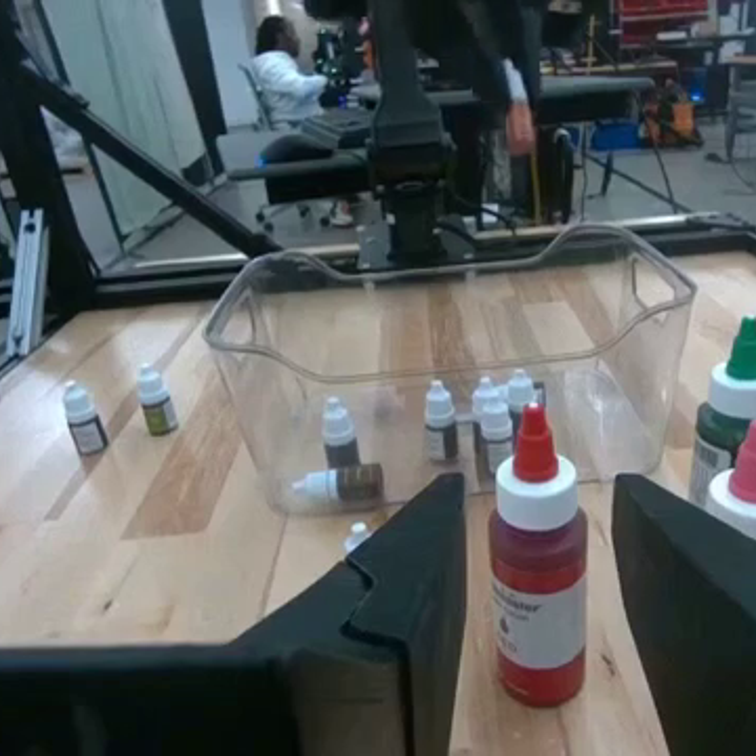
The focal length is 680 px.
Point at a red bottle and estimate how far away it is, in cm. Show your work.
Location: (540, 526)
Opposite edges: (492, 554), (584, 554)
Span in the image = 584 - 492 = 92 px
True span ≈ 3.1 cm
Depth = focal length · true span / span in the image = 680 · 3.1 / 92 = 22.9 cm
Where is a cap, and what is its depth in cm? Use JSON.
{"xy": [339, 429], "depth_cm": 32.8}
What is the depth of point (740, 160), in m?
3.586
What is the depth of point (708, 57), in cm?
354.6
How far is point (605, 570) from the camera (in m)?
0.324
